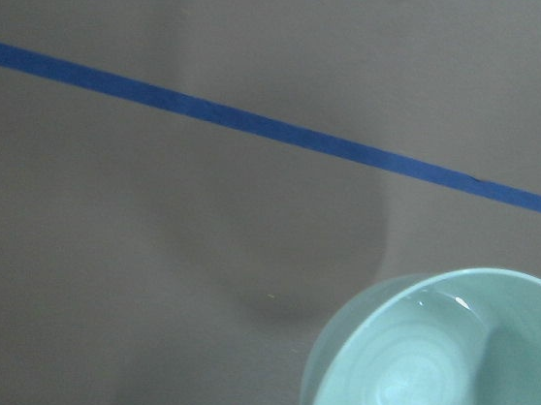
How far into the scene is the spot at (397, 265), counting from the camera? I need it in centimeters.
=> approx. 26.0 cm
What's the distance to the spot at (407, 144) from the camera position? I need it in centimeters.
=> approx. 24.8 cm
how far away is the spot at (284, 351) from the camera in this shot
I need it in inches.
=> approx. 10.0 in
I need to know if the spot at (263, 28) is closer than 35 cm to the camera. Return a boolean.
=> true
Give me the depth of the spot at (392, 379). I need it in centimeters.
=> approx. 21.4 cm
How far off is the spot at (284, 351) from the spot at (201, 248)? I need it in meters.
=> approx. 0.077 m
